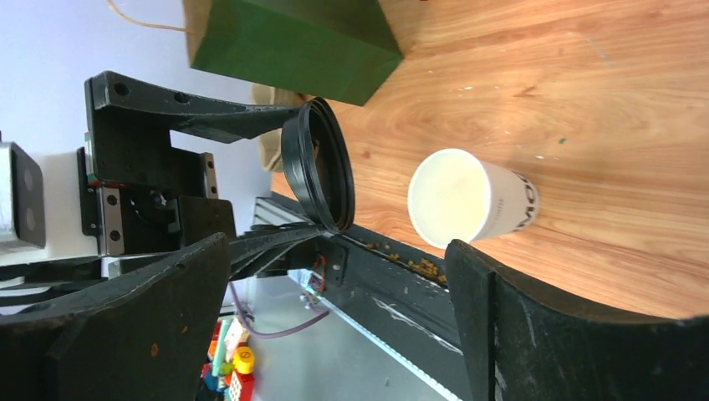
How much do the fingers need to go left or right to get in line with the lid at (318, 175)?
13 mm left.
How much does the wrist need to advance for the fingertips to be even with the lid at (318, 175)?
65 mm.
